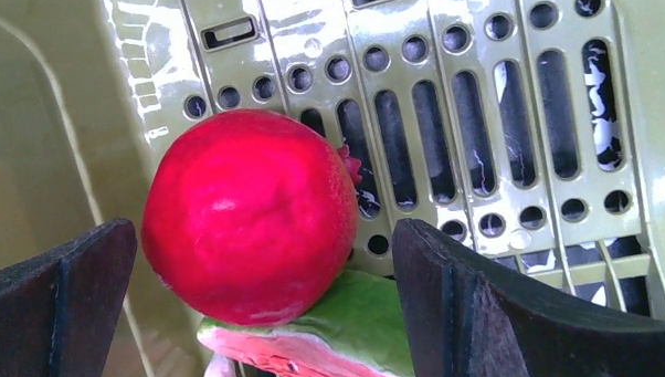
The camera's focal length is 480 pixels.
- Give me the depth of the red round toy fruit @ 245,211. No need to be exact.
- Somewhere near 138 mm.
- At what distance from the camera does the surface at 317,101 appear? No need to be exact.
- About 199 mm from the camera.
